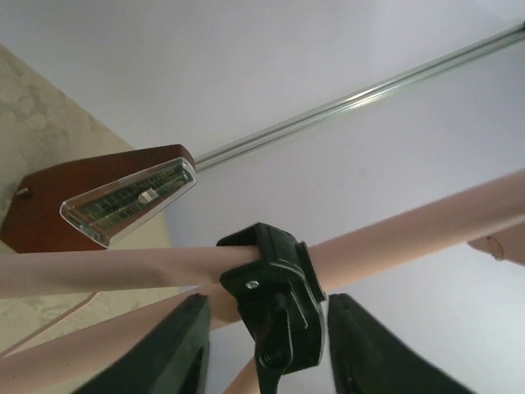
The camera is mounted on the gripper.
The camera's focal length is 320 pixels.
Q: What is the fingertip distance to the black clamp @ (275, 300)? Reply in plain English.
A: I'd put it at 1.8 centimeters.
